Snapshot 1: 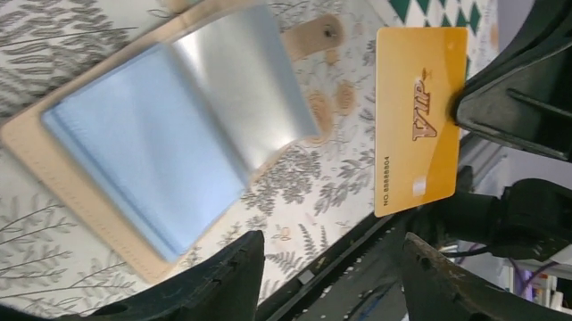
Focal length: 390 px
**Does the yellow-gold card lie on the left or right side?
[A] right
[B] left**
[A] right

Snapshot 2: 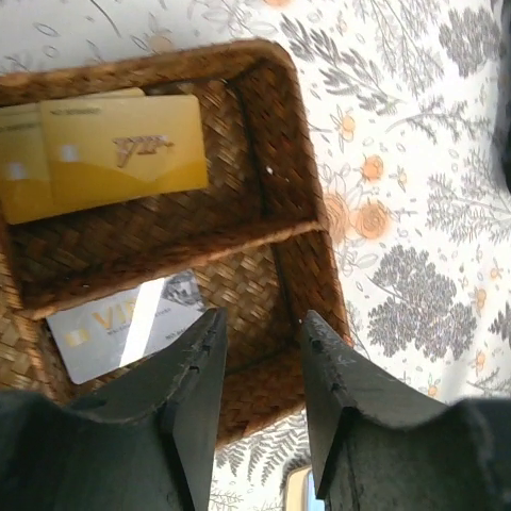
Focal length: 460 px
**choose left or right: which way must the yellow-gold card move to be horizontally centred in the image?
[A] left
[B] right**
[B] right

